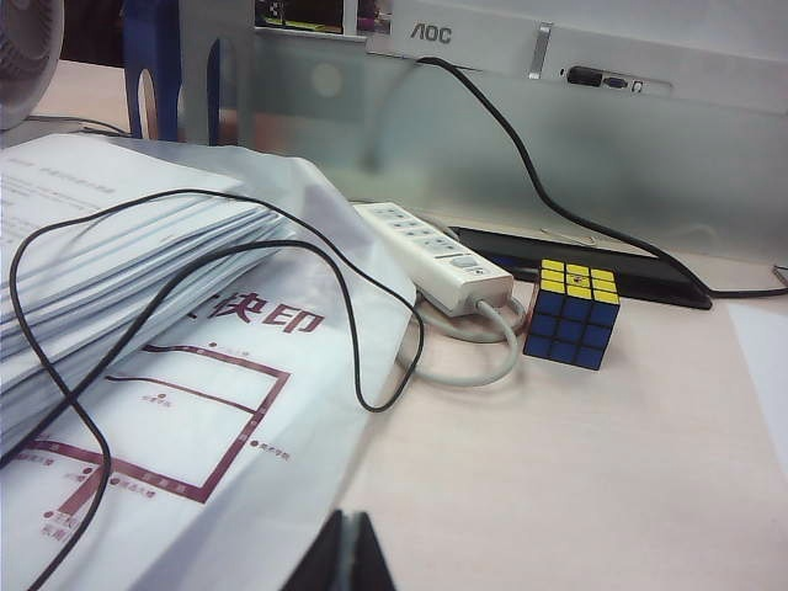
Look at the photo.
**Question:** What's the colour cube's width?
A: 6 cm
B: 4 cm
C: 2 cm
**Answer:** A: 6 cm

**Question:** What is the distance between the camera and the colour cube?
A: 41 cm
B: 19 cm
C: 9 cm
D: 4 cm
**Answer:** A: 41 cm

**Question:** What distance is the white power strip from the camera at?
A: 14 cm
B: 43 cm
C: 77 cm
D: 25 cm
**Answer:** B: 43 cm

